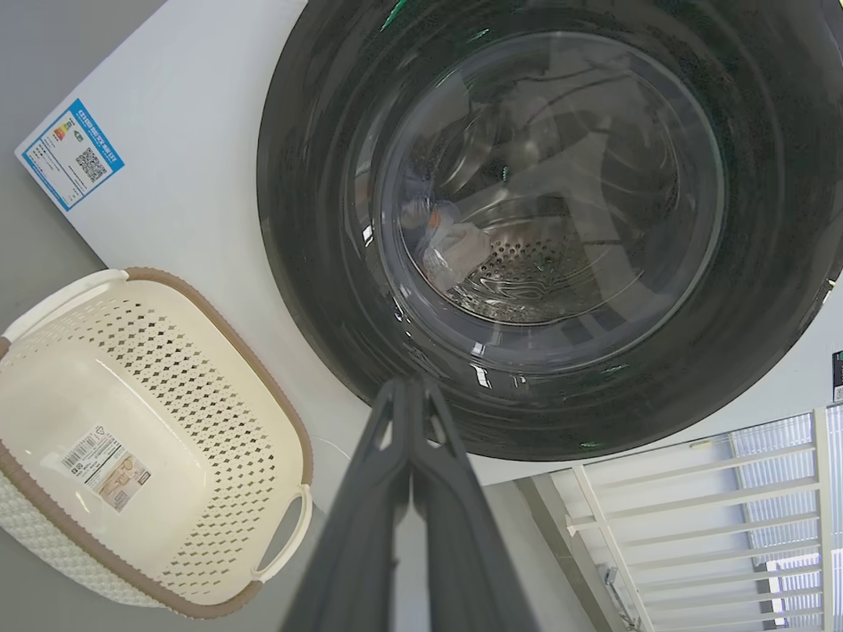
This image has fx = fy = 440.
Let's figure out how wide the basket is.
about 276 mm

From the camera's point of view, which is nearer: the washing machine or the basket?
the washing machine

